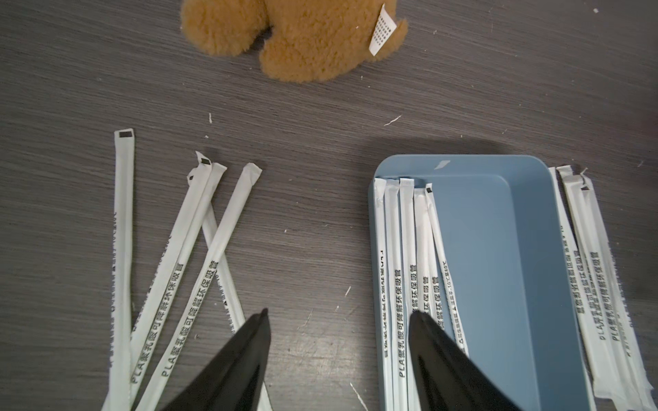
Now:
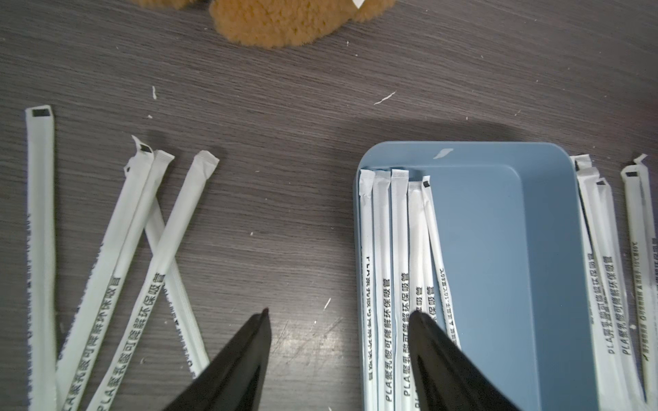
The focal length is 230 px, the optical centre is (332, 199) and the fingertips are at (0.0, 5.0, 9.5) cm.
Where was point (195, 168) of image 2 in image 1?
[244, 177]
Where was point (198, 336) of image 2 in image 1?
[241, 316]
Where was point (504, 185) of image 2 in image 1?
[495, 192]
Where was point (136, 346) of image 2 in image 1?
[193, 322]
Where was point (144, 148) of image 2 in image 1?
[204, 161]
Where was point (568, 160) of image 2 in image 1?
[547, 170]
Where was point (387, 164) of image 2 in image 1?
[396, 174]
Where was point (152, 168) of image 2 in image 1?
[210, 176]
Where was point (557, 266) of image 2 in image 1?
[545, 260]
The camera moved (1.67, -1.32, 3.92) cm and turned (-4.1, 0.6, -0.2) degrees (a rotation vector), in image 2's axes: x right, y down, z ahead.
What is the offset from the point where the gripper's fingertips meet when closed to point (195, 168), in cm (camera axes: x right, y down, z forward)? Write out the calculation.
Same point in image 1: (244, 177)
Lens distortion: small
Without the rotation = (244, 177) rotated by (4.1, -0.6, 0.2) degrees = (240, 160)
Disparity in x = 240 - 195 = 45 px
Pixels from centre = 240 - 332 = -92 px
Depth = (focal length * move right - pixels from centre * move ahead) / disparity = (230 * 1.67 - (-92) * 3.92) / 45 = (384.1 - (-360.64)) / 45 = 744.74 / 45 = 16.5 cm
Right of the camera = (x - centre x) * depth / focal length = (195 - 332) * 16.5 / 230 = -9.8 cm
Down from the camera = (y - centre y) * depth / focal length = (168 - 199) * 16.5 / 230 = -2.2 cm
From the fingertips = (right, down, depth) - fingertips = (-9.8, -2.2, 16.5) - (0.0, 5.0, 9.5) = (-9.8, -7.2, 7.0) cm
Between the fingers? no
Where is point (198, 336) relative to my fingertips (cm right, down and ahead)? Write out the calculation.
Same point in image 1: (241, 316)
Lens distortion: small
Without the rotation = (241, 316) rotated by (4.1, -0.6, 0.2) degrees = (241, 296)
Disparity in x = 241 - 198 = 43 px
Pixels from centre = 241 - 332 = -91 px
Depth = (focal length * move right - pixels from centre * move ahead) / disparity = (230 * 1.67 - (-91) * 3.92) / 43 = (384.1 - (-356.72)) / 43 = 740.82 / 43 = 17.2 cm
Right of the camera ~ -10.1 cm
Down from the camera ~ 9.6 cm
From the fingertips = (right, down, depth) - fingertips = (-10.1, 9.6, 17.2) - (0.0, 5.0, 9.5) = (-10.1, 4.6, 7.7) cm
Between the fingers? no
